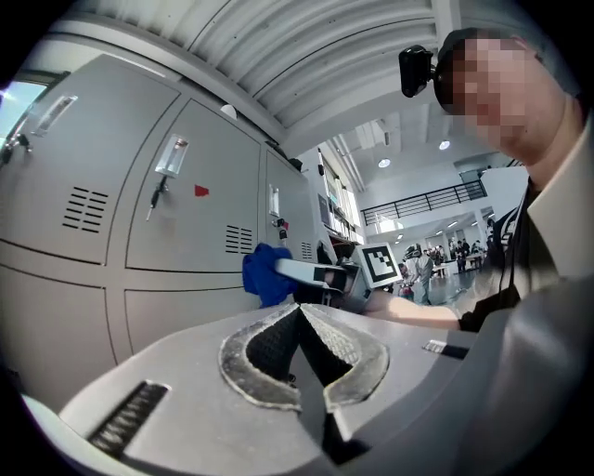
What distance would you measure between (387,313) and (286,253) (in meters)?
0.183

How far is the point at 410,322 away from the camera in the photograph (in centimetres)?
16.6

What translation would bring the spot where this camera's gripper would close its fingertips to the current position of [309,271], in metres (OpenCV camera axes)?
(0.009, -0.005, 0.082)

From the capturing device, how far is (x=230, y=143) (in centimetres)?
32.7

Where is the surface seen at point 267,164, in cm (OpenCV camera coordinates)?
(-10.1, -24.9, 44.7)

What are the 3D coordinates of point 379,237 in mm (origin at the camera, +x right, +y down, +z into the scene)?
(3425, 49, 5389)

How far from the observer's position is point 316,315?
0.290ft

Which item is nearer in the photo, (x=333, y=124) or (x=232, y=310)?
(x=232, y=310)

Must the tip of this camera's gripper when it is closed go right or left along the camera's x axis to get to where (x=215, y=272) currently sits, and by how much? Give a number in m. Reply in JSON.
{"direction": "left", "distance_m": 0.166}

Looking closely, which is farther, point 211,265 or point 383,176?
point 383,176

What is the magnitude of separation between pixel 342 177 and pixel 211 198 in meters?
4.927

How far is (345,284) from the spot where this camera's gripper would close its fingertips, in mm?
94

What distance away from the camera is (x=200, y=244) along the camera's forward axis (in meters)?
0.231

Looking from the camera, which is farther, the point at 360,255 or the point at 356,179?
the point at 356,179

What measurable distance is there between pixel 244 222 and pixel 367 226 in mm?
6073

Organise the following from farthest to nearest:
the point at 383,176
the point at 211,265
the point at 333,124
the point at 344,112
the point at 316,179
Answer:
1. the point at 383,176
2. the point at 316,179
3. the point at 333,124
4. the point at 344,112
5. the point at 211,265

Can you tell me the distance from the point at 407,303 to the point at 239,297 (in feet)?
1.049

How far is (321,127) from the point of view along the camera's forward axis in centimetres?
114.6

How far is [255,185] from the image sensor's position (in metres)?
0.382

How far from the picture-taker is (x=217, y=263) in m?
0.253

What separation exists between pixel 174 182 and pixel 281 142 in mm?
1464

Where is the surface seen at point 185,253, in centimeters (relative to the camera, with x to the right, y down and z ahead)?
(-19.4, 2.9, 20.5)

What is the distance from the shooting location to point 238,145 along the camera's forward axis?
34.8cm

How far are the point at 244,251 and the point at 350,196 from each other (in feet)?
17.847

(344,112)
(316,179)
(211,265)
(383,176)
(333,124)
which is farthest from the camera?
(383,176)

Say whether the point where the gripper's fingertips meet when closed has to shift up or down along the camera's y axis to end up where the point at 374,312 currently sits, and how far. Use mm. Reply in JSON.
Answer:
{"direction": "down", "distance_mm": 59}

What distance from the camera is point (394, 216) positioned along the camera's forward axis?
503.1cm
